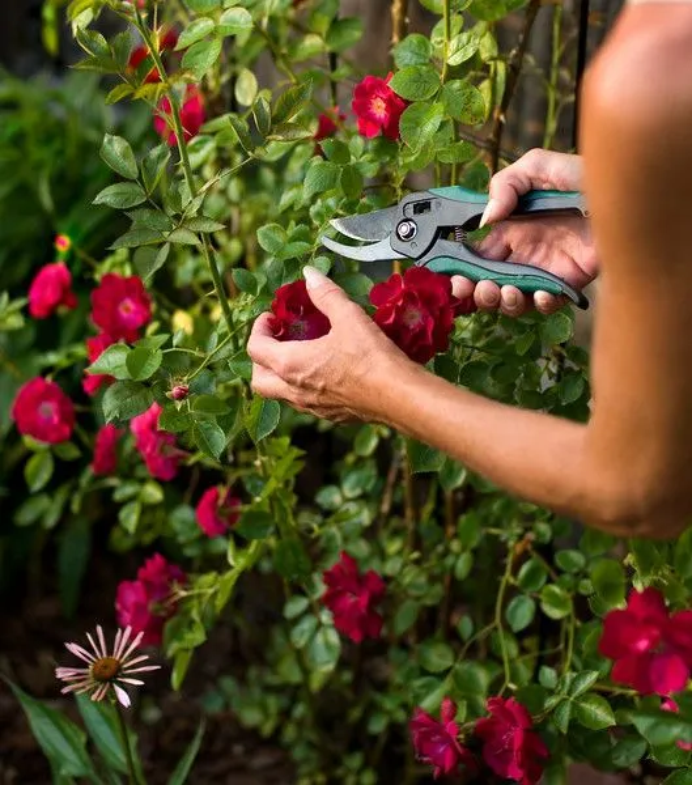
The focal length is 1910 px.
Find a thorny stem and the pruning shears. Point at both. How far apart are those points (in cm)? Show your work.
Thorny stem: pixel (186, 168), depth: about 150.7 cm
Pruning shears: pixel (454, 220), depth: about 146.1 cm
Gap across the image: about 21.4 cm
Depth gap = 150.7 - 146.1 = 4.6 cm
Total distance = sqrt(gap across the image^2 + depth gap^2) = sqrt(21.4^2 + 4.6^2) = 21.9 cm
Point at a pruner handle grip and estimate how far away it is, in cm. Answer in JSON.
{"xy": [502, 274], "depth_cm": 142.8}
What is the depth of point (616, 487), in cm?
118.7
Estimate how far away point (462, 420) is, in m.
1.255
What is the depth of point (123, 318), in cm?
178.1
